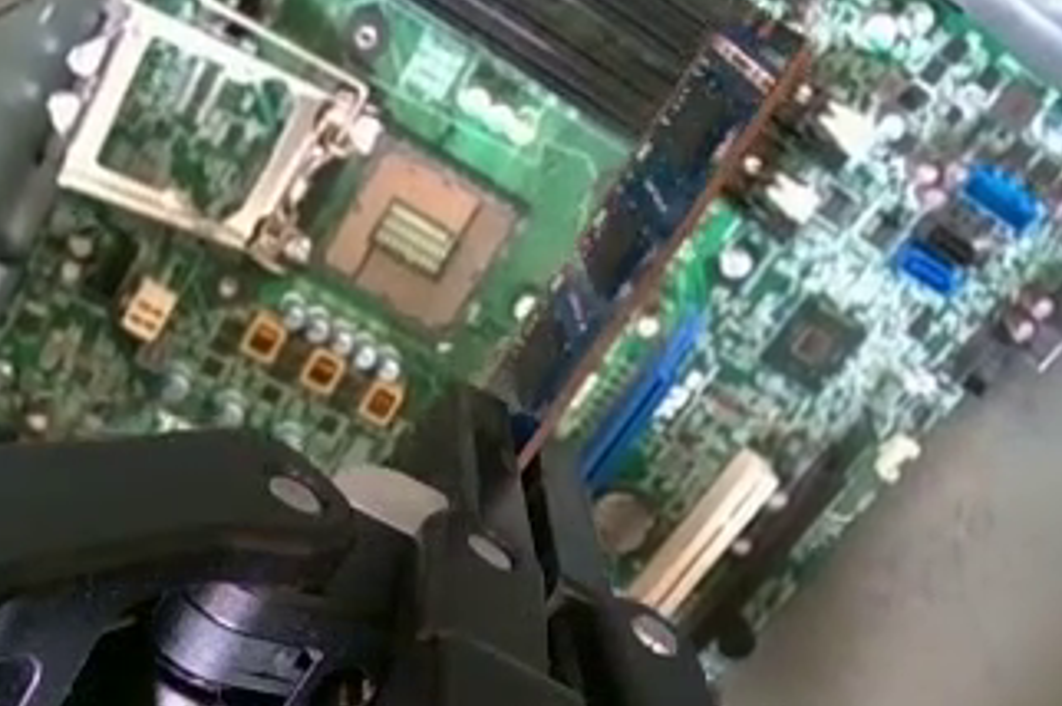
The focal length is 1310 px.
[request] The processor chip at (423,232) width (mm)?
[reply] 39mm.
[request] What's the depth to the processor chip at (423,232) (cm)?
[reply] 34.5cm.
